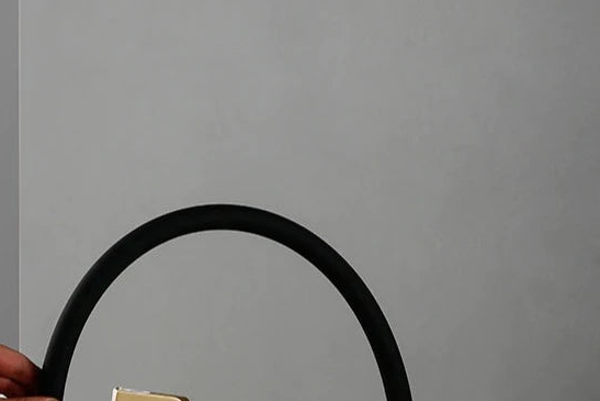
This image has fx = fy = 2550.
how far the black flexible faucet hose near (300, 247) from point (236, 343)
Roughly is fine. 0.5 m or so.
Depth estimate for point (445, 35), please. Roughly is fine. Close to 2.3 m.
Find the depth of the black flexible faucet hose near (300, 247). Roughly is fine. About 2.1 m from the camera.
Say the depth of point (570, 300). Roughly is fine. Roughly 2.1 m from the viewpoint.
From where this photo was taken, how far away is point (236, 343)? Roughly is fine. It's roughly 2.5 m from the lens.
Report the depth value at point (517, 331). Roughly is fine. 2.2 m or so.
